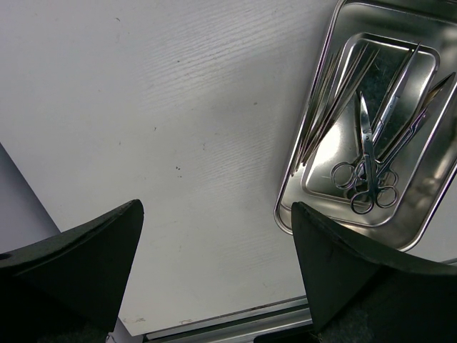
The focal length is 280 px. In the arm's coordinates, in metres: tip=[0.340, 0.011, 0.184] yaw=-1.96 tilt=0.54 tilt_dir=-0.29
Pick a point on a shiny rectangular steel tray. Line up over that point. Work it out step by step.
Shiny rectangular steel tray: at (393, 26)
Spot straight below the gripper: (233, 137)
Offset right in the picture ≈ 0.149 m
Offset up in the picture ≈ 0.110 m
Picture right, in the arm's axes = (cos(yaw), sin(yaw)) = (cos(-1.96), sin(-1.96)) = (-0.379, -0.925)
Picture up, in the arm's axes = (-sin(yaw), cos(yaw)) = (0.925, -0.379)
Move = offset right × picture right + offset up × picture up = 0.149 × (-0.379, -0.925) + 0.110 × (0.925, -0.379) = (0.045, -0.180) m
Target = tip + move = (0.340, 0.011) + (0.045, -0.180) = (0.385, -0.169) m
Distance to move = √(0.045² + (-0.180)²) = 0.186 m
Lined up to begin with (within 0.02 m)? 0.186 ≥ 0.02, so no
